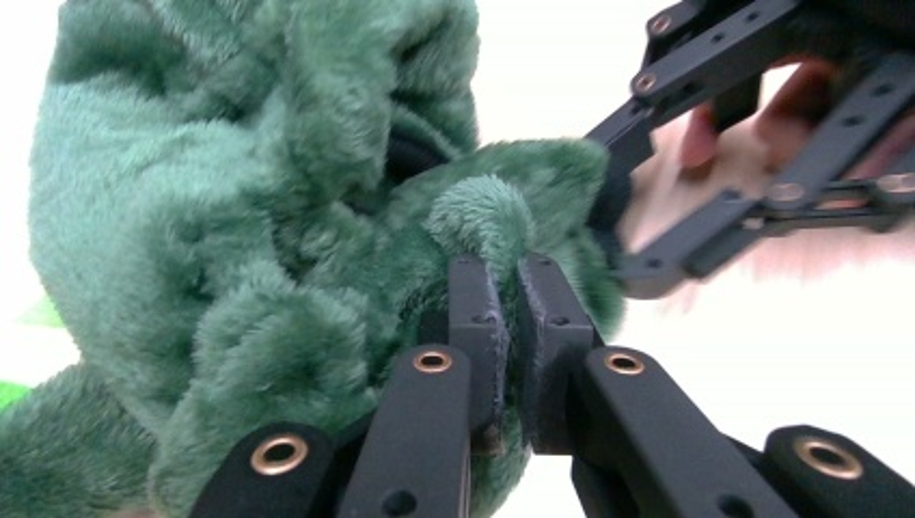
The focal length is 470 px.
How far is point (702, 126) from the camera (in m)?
0.19
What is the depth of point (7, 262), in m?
0.13
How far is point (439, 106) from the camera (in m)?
0.13
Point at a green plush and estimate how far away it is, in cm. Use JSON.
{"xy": [240, 255], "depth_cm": 8.9}
